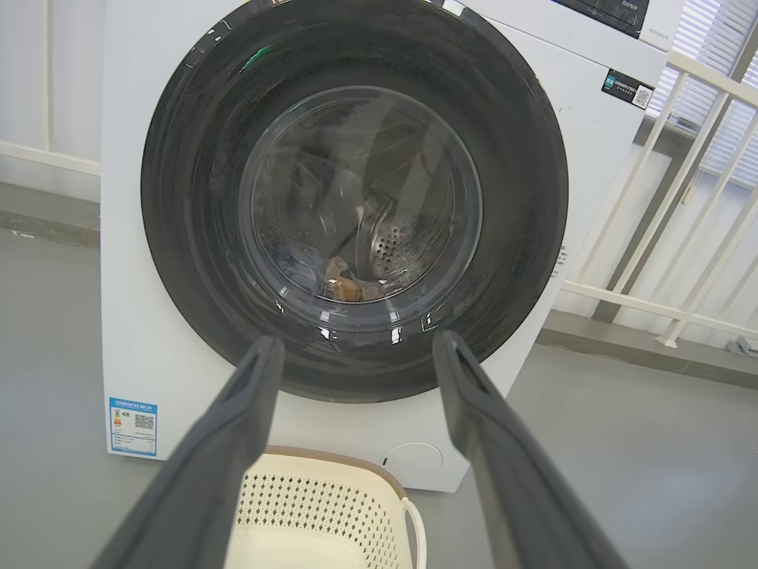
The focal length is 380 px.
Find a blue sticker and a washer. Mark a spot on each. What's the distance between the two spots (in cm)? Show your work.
Blue sticker: at (133, 416), depth ≈ 51.3 cm
Washer: at (365, 147), depth ≈ 43.0 cm
Difference across the image ≈ 46.3 cm
Depth difference = 51.3 − 43.0 = 8.3 cm
Straight-line distance = √(difference across the image² + depth difference²) = √(46.3² + 8.3²) = 47.0 cm
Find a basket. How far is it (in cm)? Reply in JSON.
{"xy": [323, 506], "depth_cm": 52.8}
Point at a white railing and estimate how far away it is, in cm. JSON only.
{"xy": [684, 313], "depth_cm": 136.8}
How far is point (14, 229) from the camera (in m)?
0.969
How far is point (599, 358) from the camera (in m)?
1.409
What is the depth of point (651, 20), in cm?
40.5
